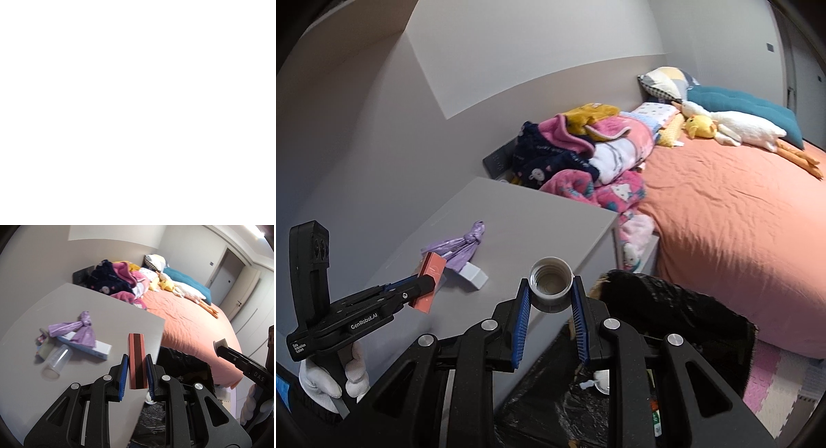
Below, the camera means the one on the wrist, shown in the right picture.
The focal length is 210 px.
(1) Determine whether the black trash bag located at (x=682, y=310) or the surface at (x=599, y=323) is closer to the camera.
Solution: The surface at (x=599, y=323)
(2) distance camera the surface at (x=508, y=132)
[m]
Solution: About 0.680 metres
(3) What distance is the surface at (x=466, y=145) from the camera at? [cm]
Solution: About 58.8 centimetres
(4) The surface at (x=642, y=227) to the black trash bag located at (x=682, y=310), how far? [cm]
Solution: About 38.3 centimetres
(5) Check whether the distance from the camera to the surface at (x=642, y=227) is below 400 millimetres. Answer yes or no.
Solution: No
